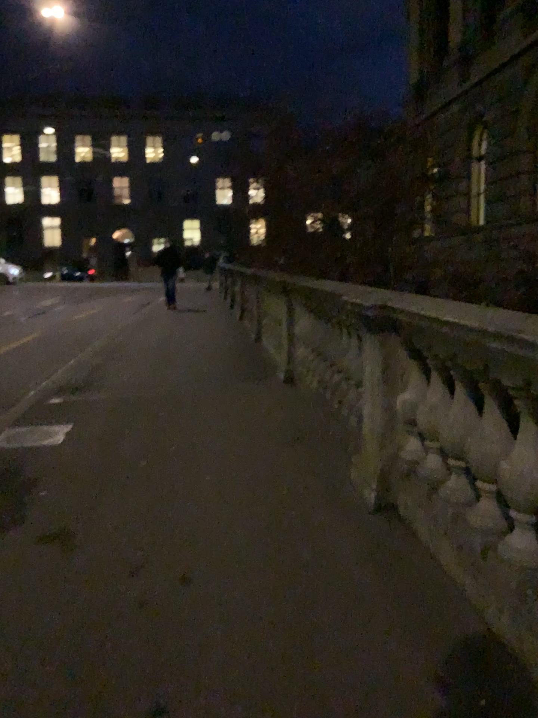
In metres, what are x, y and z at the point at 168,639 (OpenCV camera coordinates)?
(-0.34, 0.99, 2.07)

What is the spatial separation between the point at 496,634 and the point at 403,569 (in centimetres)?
53

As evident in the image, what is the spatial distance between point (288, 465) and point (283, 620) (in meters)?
1.61

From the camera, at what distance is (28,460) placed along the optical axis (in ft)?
13.4

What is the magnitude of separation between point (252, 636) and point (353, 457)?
1.57m

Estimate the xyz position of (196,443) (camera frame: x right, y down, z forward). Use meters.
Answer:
(-0.51, 0.65, 4.26)

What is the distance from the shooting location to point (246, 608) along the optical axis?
2.23 meters

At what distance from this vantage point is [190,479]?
3.58 meters

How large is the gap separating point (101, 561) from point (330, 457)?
1667 mm

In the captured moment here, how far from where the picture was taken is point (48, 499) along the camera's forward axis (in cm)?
338

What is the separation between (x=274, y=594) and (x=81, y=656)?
72cm

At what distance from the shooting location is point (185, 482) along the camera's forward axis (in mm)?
3541

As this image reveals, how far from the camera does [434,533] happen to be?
2490mm

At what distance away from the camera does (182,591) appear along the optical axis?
7.76 feet

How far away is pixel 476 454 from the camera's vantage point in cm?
225

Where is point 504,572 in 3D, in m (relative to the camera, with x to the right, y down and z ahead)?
(0.79, 0.73, 2.00)

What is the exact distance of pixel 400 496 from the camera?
2932 millimetres
